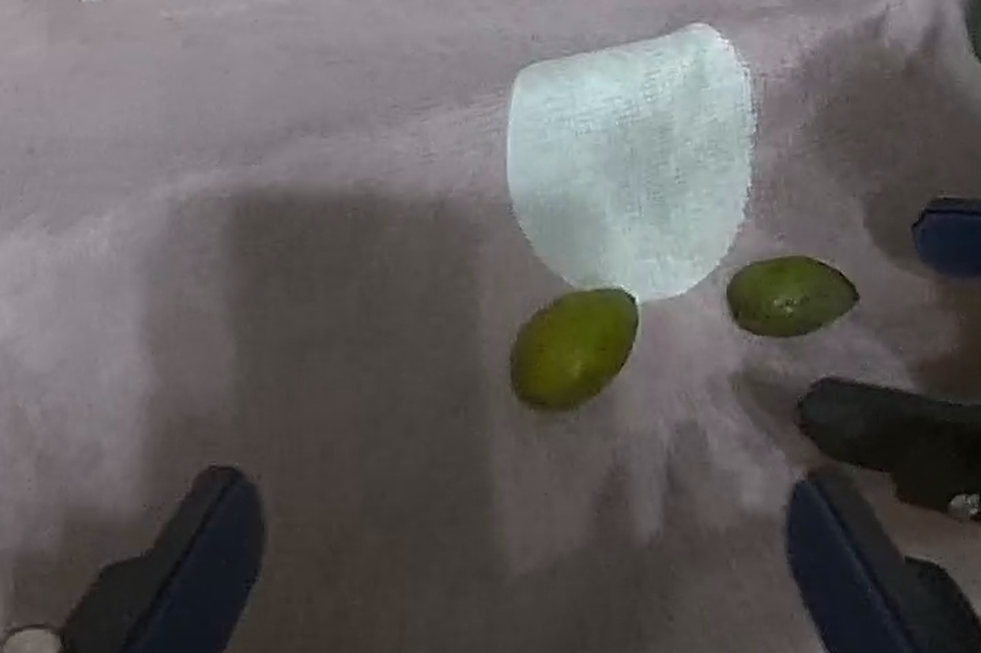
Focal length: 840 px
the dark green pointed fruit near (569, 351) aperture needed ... 2.4 centimeters
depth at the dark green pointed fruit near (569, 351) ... 16.5 centimeters
